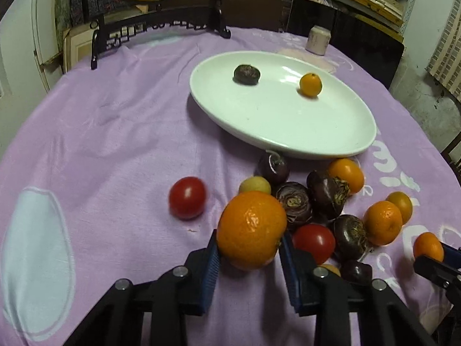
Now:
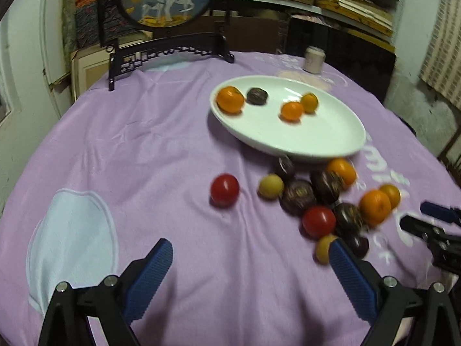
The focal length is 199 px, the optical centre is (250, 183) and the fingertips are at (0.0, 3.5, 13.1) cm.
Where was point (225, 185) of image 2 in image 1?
[188, 192]
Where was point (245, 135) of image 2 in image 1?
[227, 123]
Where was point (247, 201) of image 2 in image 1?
[222, 209]
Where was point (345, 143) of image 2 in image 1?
[353, 139]
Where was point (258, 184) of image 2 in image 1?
[238, 188]
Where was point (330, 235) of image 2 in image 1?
[327, 261]
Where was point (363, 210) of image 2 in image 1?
[369, 227]
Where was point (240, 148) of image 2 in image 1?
[222, 137]
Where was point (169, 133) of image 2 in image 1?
[141, 117]
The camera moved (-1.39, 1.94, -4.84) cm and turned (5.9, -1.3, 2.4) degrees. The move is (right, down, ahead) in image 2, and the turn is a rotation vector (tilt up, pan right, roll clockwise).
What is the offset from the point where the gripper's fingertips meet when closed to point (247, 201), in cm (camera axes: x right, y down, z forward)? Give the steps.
In image 1: (222, 209)
Lens distortion: small
Corrected for the turn = (222, 209) rotated by (-5.9, 1.3, -2.4) degrees = (228, 231)
Shift in y = 231 - 201 = 30 px
Pixels from centre = 231 - 183 = 48 px
Depth = (focal length * move down - pixels from centre * move ahead) / shift = (199 * 1.94 - 48 * (-4.84)) / 30 = (386.06 - (-232.32)) / 30 = 618.38 / 30 = 20.6 cm
Right of the camera = (x - centre x) * depth / focal length = (247 - 250) * 20.6 / 199 = -0.3 cm
Down from the camera = (y - centre y) * depth / focal length = (201 - 183) * 20.6 / 199 = 1.9 cm
Offset = (right, down, depth) - fingertips = (-0.3, 1.9, 20.6) - (0.0, 3.5, 13.1) = (-0.3, -1.6, 7.5) cm
Between the fingers? no
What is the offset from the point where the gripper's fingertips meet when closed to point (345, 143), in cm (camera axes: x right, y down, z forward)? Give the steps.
In image 1: (353, 139)
Lens distortion: too large to triangulate
Estimated depth ≈ 28.1 cm
Right of the camera ≈ 15.0 cm
Down from the camera ≈ -6.3 cm
Offset = (right, down, depth) - fingertips = (15.0, -6.3, 28.1) - (0.0, 3.5, 13.1) = (15.0, -9.8, 15.0) cm
Between the fingers? no
